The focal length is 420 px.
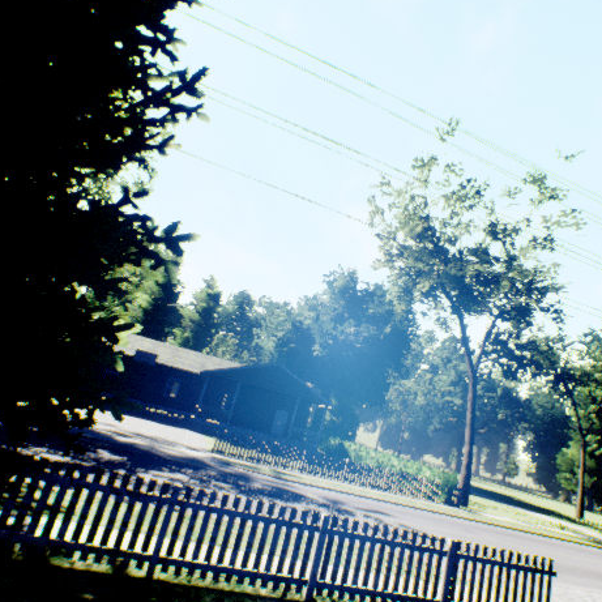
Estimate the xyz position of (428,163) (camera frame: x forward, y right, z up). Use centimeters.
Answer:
(2697, 844, 894)

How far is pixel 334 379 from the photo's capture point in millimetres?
51082

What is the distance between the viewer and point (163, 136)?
1140 inches

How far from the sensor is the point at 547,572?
25.6ft

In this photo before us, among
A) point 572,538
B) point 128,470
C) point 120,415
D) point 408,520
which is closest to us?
point 120,415

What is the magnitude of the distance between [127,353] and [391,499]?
82.1ft

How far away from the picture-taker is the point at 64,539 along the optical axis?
20.2 feet

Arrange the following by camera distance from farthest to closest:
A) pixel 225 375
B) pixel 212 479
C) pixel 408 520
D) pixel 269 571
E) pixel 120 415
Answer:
pixel 225 375
pixel 408 520
pixel 212 479
pixel 269 571
pixel 120 415

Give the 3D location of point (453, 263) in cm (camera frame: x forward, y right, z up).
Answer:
(2674, 1004, 244)

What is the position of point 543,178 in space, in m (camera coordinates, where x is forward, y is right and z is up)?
(23.19, 13.99, 7.02)

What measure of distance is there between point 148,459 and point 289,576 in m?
10.7

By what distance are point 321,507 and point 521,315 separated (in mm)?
18394

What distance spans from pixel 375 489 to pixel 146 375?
22611 millimetres

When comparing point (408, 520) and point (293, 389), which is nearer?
point (408, 520)

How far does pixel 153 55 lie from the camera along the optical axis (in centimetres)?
644

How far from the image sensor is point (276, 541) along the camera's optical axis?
682cm

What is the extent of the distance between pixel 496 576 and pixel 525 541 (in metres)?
13.5

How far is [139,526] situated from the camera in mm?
6430

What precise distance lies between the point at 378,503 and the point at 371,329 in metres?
30.3

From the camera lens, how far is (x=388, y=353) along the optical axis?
4952 centimetres

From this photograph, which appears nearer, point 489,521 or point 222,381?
point 489,521

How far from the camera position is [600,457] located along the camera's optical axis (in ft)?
212

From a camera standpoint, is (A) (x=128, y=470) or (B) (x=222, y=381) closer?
(A) (x=128, y=470)
